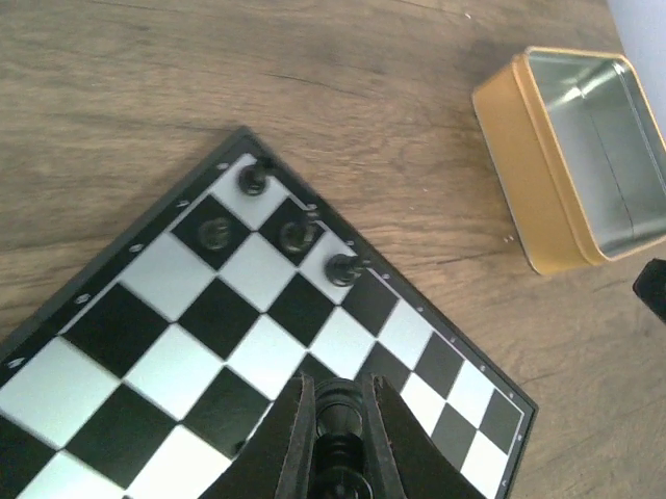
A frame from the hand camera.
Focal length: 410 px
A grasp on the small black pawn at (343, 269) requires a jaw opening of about 1.9 cm.
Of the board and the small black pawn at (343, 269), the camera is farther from the small black pawn.
